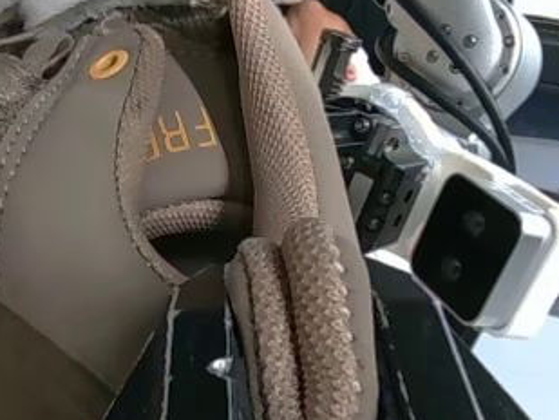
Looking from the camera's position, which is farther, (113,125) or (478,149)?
(478,149)

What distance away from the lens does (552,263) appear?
22.6cm

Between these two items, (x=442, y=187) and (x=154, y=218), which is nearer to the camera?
(x=154, y=218)

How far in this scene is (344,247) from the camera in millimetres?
80

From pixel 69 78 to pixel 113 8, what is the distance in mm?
22

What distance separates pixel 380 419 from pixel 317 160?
0.043m

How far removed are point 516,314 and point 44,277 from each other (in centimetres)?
17.4

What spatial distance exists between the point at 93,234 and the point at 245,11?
0.141 feet

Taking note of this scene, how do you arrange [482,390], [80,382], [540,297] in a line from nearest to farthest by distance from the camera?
[482,390]
[80,382]
[540,297]

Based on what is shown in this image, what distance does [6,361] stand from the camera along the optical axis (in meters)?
0.098

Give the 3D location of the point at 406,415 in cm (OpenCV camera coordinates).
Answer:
(1.1, 1.8, 6.3)

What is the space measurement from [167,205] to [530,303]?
16.1 cm

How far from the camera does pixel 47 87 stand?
11.8cm

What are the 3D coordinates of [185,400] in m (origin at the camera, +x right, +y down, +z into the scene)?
(-0.009, 0.017, 0.063)

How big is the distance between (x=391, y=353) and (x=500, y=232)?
0.568 ft

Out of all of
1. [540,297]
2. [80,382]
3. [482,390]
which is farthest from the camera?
[540,297]

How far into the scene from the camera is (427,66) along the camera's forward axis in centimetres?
31.7

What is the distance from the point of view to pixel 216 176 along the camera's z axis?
4.29 inches

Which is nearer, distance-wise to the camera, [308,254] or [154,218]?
[308,254]

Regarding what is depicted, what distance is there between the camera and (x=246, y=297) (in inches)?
2.97

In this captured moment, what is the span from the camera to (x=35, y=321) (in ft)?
0.323

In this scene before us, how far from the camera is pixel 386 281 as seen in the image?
0.080 metres

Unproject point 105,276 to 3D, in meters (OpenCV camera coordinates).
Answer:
(-0.025, 0.010, 0.100)
